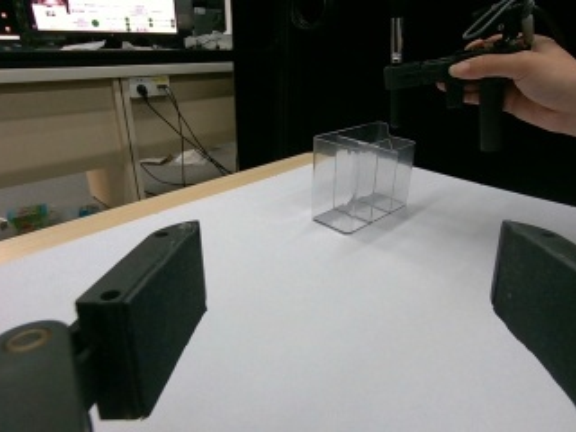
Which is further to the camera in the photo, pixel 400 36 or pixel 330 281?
pixel 400 36

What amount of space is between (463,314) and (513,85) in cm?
24.9

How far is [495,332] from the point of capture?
0.964 feet

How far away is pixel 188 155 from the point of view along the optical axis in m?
2.05

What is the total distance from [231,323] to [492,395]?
7.54 inches

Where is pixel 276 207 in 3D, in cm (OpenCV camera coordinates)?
(-1.4, -1.0, 50.6)

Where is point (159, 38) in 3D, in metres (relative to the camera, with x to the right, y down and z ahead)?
(-0.602, -0.837, 1.887)

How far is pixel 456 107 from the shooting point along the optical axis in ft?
1.36

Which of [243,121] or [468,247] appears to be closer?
[468,247]

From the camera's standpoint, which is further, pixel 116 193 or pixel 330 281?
pixel 116 193

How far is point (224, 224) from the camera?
464mm

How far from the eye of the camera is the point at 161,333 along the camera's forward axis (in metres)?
0.08

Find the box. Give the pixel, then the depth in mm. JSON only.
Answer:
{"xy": [364, 175], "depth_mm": 421}

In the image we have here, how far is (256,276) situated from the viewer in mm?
368

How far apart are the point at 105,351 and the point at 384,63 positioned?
1.29m

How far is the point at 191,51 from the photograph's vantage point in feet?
4.08

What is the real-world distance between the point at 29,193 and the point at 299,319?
2.22 meters

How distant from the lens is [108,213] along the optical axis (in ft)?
1.74
